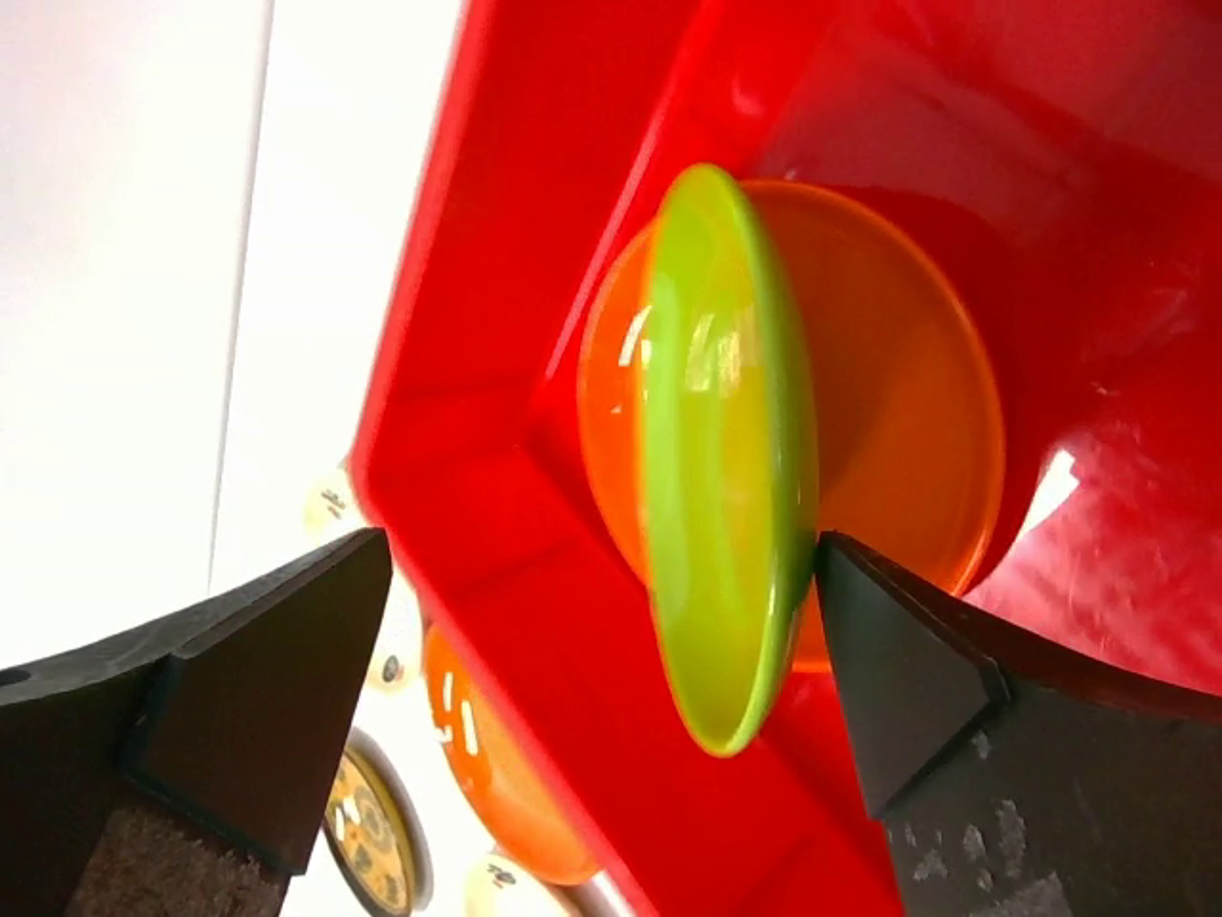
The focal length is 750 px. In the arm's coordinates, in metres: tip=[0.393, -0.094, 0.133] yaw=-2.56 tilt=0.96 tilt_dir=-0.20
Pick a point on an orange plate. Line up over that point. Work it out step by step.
Orange plate: at (905, 390)
Going straight down, the gripper lands at: (878, 451)
Offset right in the picture ~ 0.022 m
Offset up in the picture ~ 0.025 m
Picture right, in the arm's axes = (cos(yaw), sin(yaw)) = (cos(-2.56), sin(-2.56)) = (-0.836, -0.549)
Picture up, in the arm's axes = (-sin(yaw), cos(yaw)) = (0.549, -0.836)
Move = offset right * picture right + offset up * picture up = 0.022 * (-0.836, -0.549) + 0.025 * (0.549, -0.836) = (-0.005, -0.033) m
Goal = tip + move = (0.393, -0.094) + (-0.005, -0.033) = (0.388, -0.127) m
Length of the move = sqrt((-0.005)**2 + (-0.033)**2) = 0.033 m
Lined up to begin with (within 0.02 m)? 0.033 >= 0.02, so no
